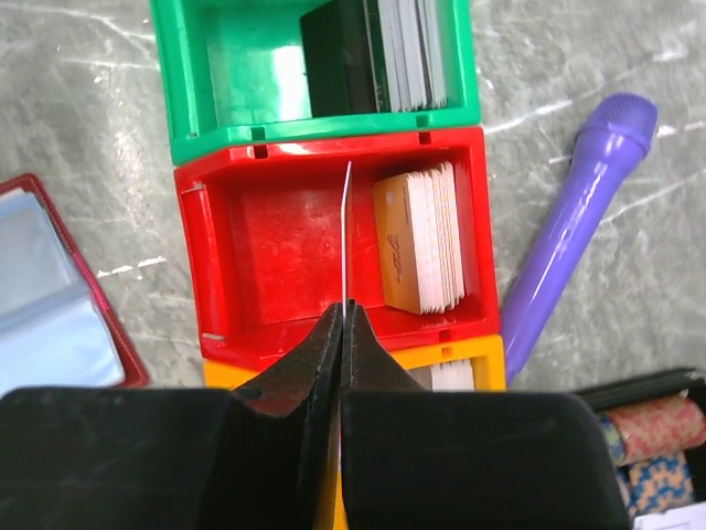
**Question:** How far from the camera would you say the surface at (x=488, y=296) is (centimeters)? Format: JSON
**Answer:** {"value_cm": 25.3}

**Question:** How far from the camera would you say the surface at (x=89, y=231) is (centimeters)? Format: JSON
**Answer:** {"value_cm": 28.9}

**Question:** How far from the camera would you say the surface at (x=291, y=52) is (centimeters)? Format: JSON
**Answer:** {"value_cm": 29.9}

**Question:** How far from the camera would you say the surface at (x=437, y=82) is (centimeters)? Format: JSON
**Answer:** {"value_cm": 26.0}

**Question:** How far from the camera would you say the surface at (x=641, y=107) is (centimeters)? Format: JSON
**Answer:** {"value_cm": 29.9}

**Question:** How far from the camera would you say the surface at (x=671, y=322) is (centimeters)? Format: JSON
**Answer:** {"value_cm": 36.1}

